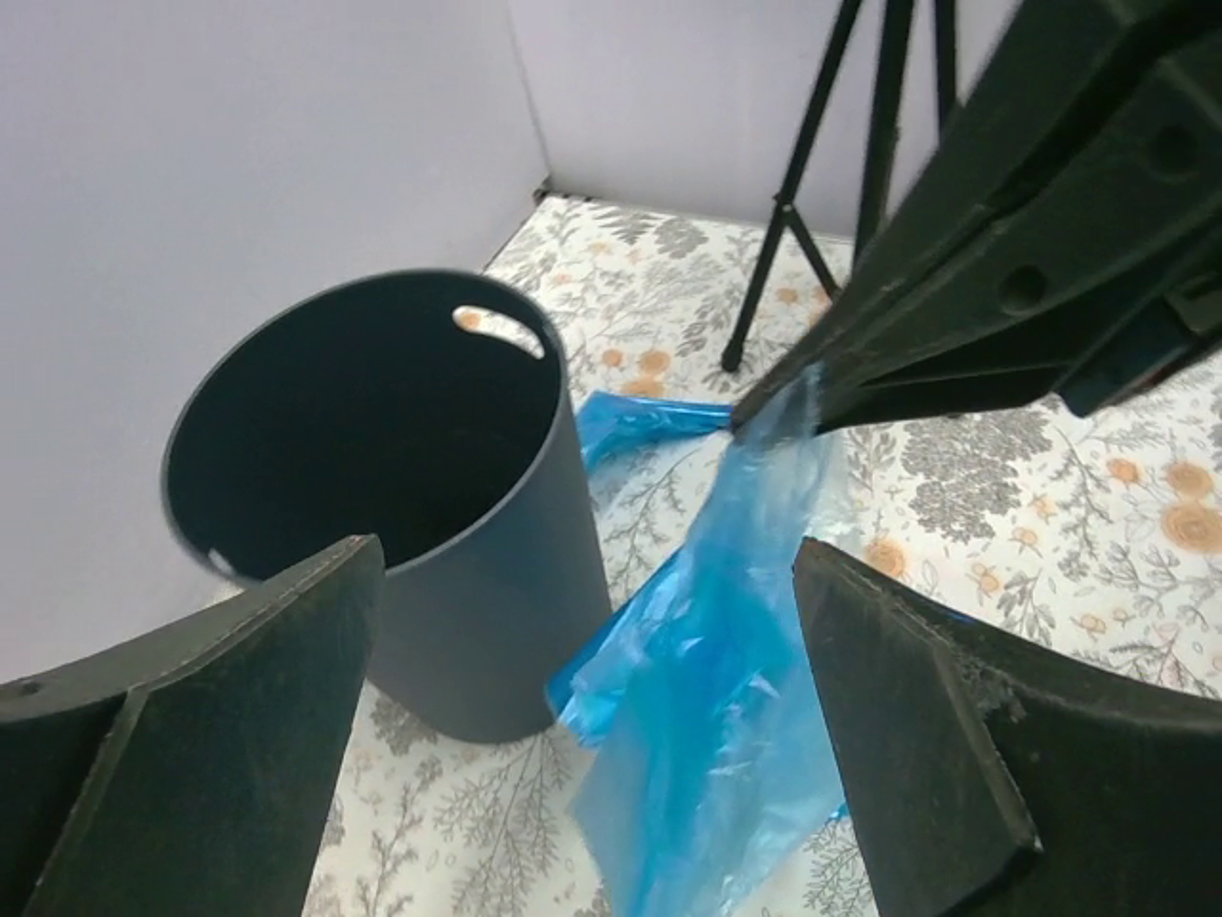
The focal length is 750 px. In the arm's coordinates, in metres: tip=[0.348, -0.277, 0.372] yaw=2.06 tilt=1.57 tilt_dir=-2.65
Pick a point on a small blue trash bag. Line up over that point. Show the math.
Small blue trash bag: at (711, 778)
Spot straight below the gripper: (634, 693)
Error right in the image ≈ 0.019 m
Error up in the image ≈ -0.019 m
Image right, in the arm's axes = (cos(yaw), sin(yaw)) = (cos(2.06), sin(2.06)) = (-0.470, 0.883)
Image up, in the arm's axes = (-sin(yaw), cos(yaw)) = (-0.883, -0.470)
Move = error right × image right + error up × image up = 0.019 × (-0.470, 0.883) + (-0.019) × (-0.883, -0.470) = (0.008, 0.026) m
Target = tip + move = (0.348, -0.277) + (0.008, 0.026) = (0.356, -0.251) m
Length of the move = √(0.008² + 0.026²) = 0.027 m
Lined up to begin with (within 0.02 m)? 0.027 ≥ 0.02, so no
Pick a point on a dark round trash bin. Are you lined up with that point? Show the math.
Dark round trash bin: at (363, 415)
Spot straight below the gripper: (634, 693)
Error right in the image ≈ -0.173 m
Error up in the image ≈ 0.229 m
Image right, in the arm's axes = (cos(yaw), sin(yaw)) = (cos(2.06), sin(2.06)) = (-0.470, 0.883)
Image up, in the arm's axes = (-sin(yaw), cos(yaw)) = (-0.883, -0.470)
Move = error right × image right + error up × image up = -0.173 × (-0.470, 0.883) + 0.229 × (-0.883, -0.470) = (-0.121, -0.260) m
Target = tip + move = (0.348, -0.277) + (-0.121, -0.260) = (0.227, -0.537) m
Length of the move = √((-0.121)² + (-0.260)²) = 0.287 m
Lined up (within 0.02 m)? 0.287 ≥ 0.02, so no
